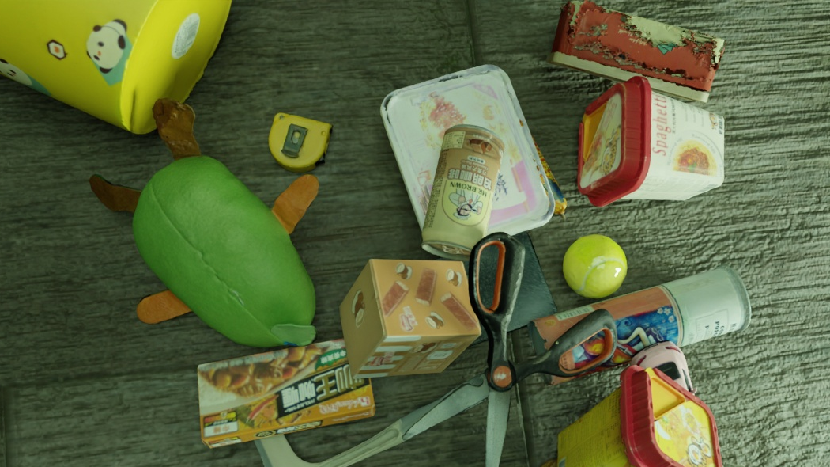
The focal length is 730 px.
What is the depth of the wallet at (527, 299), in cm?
74.5
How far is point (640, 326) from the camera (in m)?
0.698
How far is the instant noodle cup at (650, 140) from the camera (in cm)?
74.9
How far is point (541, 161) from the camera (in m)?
0.760
